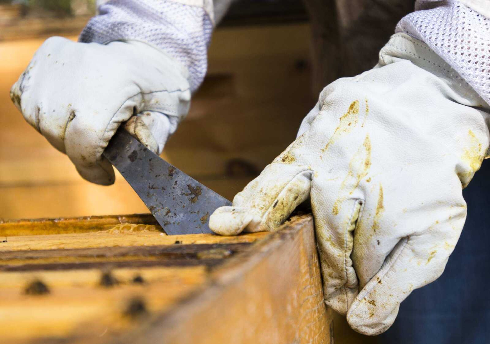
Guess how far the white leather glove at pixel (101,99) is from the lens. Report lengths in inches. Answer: 16
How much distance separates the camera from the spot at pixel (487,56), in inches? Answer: 13
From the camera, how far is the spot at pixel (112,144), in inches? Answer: 17
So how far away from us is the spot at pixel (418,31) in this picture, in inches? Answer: 14
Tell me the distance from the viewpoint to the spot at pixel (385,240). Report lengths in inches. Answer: 13
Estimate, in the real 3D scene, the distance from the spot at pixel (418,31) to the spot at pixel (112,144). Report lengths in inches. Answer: 8
